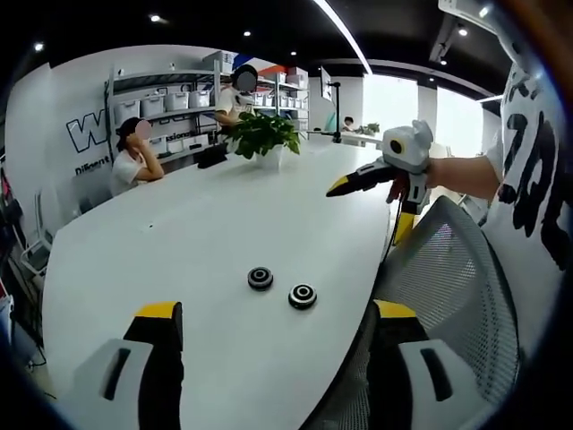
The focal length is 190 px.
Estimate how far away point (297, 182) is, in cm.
76.2
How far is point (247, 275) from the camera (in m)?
0.337
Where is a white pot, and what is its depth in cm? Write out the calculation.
Pixel: (269, 161)
Opposite edges: (256, 155), (281, 158)
Size in the image = sqrt((281 - 256)^2 + (158 - 155)^2) = 25 px
Actual size ≈ 12.8 cm
Distance from the camera = focal length * actual size / size in the image = 190 * 12.8 / 25 = 97.3 cm
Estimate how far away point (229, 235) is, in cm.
44.9
